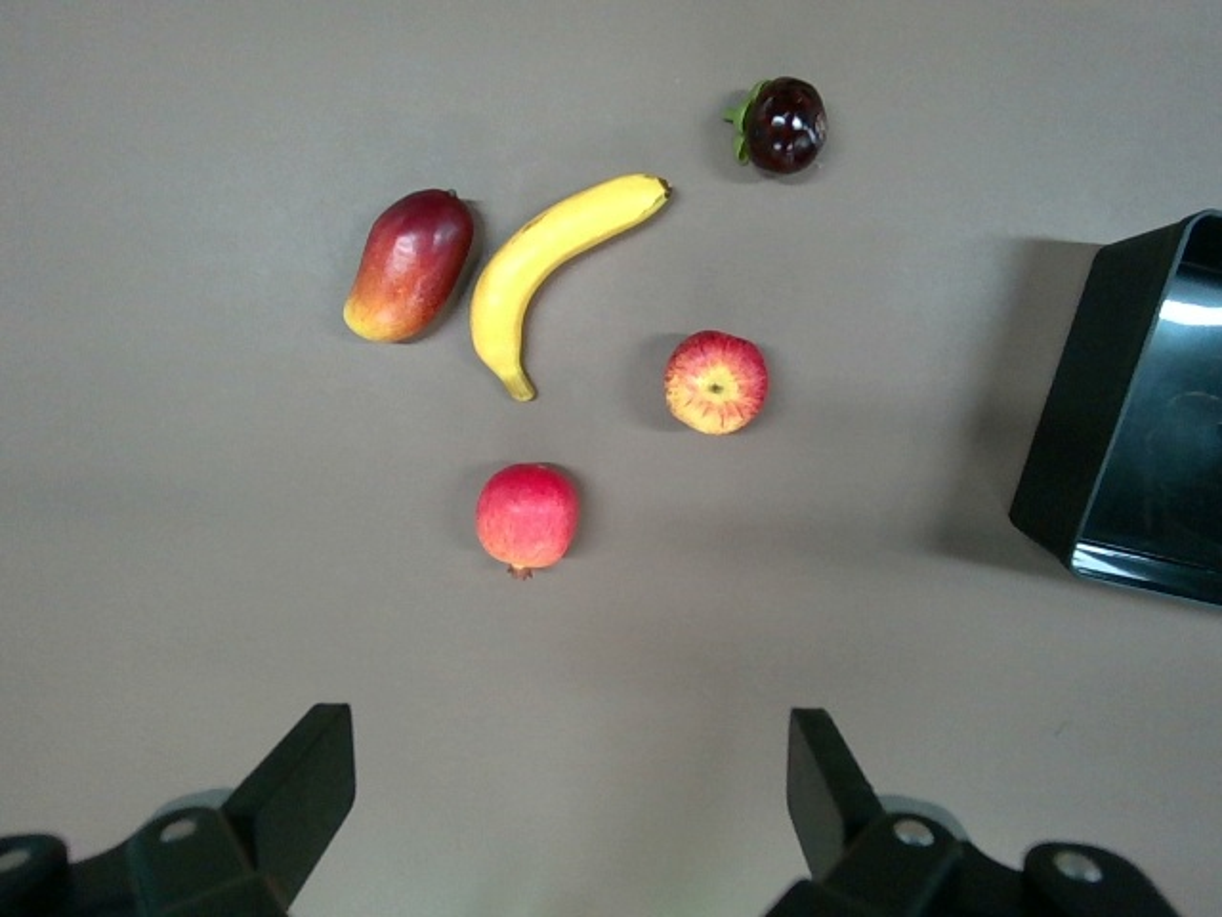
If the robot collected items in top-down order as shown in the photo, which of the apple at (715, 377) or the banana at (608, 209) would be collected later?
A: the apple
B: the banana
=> A
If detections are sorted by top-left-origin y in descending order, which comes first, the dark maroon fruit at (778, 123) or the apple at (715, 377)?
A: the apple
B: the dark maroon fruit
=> A
